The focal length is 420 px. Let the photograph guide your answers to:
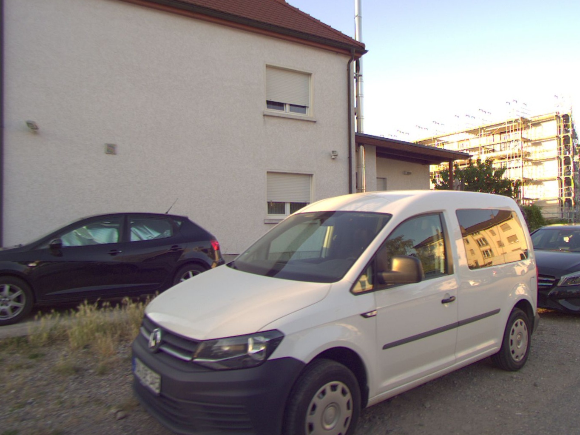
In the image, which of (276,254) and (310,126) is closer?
(276,254)

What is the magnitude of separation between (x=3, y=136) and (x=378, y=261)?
24.3 feet

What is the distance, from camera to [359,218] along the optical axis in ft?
11.3

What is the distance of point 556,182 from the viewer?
141 feet

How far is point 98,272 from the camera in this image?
5981 millimetres

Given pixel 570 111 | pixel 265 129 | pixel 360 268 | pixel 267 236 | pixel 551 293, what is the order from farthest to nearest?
pixel 570 111
pixel 265 129
pixel 551 293
pixel 360 268
pixel 267 236

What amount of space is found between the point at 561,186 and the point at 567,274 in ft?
143

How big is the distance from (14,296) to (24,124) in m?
4.09

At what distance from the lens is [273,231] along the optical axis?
415 cm

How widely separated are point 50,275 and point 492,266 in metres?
5.40

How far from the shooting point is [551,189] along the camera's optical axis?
4355cm

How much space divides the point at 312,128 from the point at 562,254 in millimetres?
6530

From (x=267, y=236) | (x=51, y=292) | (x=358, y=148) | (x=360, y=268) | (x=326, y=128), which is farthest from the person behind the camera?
(x=358, y=148)

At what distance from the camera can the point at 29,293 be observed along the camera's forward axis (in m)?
5.56

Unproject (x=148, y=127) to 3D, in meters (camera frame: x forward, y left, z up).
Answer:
(9.26, 3.10, 1.89)

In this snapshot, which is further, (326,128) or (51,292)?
(326,128)

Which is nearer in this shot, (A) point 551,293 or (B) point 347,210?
(B) point 347,210

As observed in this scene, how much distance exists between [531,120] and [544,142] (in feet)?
9.15

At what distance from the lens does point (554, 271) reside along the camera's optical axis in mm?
6501

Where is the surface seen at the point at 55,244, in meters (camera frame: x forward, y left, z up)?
(5.63, 3.12, -0.35)

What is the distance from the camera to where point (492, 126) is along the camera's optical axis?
46.4m

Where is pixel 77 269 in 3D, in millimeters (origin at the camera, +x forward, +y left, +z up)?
(5833, 2929, -693)

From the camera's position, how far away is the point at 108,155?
29.0ft
